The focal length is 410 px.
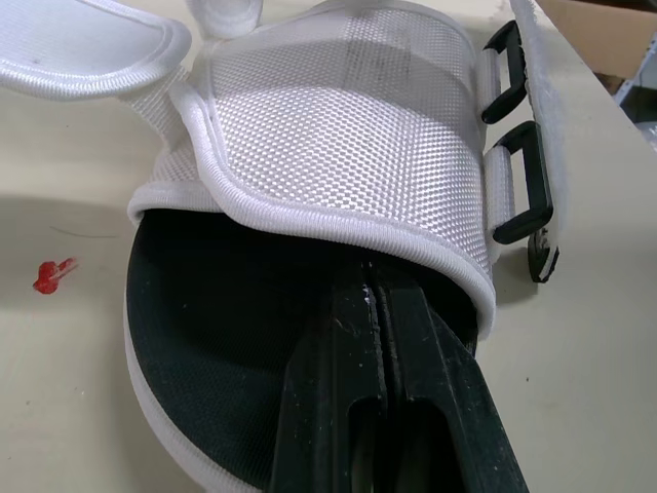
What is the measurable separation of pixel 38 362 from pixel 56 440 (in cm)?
2.5

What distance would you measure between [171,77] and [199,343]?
0.072 metres

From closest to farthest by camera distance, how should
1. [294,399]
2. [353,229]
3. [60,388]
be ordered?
[294,399], [353,229], [60,388]

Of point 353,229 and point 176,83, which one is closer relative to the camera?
point 353,229

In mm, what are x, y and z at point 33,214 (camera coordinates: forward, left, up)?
(148, 111, 11)

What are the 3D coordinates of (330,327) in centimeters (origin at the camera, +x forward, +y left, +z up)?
(6.4, 0.0, -1.3)

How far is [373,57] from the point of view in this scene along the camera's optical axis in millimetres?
122

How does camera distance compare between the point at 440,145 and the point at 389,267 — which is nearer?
the point at 389,267

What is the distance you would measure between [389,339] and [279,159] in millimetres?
51

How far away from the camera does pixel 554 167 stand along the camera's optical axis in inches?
4.31

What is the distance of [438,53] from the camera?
0.432 feet

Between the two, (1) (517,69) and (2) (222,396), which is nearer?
(2) (222,396)

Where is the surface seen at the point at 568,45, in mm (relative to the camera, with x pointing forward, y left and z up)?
(328, -194, 163)

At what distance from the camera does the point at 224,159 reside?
94 millimetres

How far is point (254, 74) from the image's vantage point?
115 mm

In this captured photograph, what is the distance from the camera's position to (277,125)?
0.101 m

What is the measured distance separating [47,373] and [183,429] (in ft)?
0.183

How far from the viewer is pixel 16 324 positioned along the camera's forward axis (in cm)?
11.8

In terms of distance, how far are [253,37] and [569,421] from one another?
149mm

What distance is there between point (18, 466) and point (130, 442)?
0.99 inches

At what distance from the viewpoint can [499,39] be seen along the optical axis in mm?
140

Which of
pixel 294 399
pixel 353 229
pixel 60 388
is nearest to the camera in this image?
pixel 294 399

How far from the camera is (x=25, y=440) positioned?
0.318 ft
